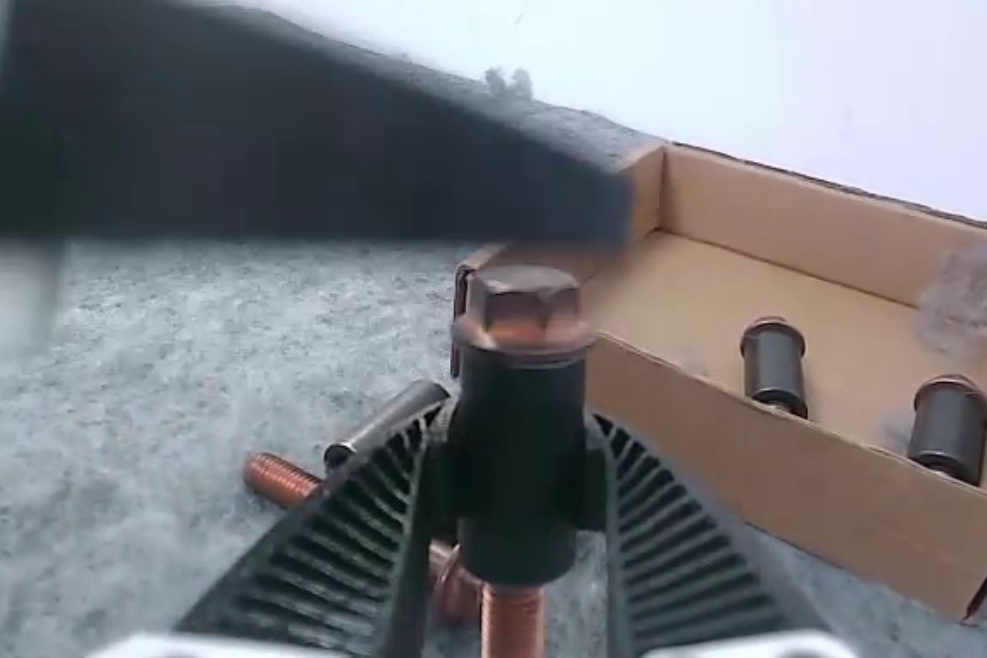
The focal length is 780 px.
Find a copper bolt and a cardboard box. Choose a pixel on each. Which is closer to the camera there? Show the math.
Copper bolt: at (513, 626), depth ≈ 12.5 cm
Cardboard box: at (741, 240), depth ≈ 34.4 cm
Comparison: 12.5 < 34.4
Closer to the camera: copper bolt
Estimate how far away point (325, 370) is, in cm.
25.5
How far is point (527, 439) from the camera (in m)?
0.113
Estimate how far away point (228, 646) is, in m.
0.075
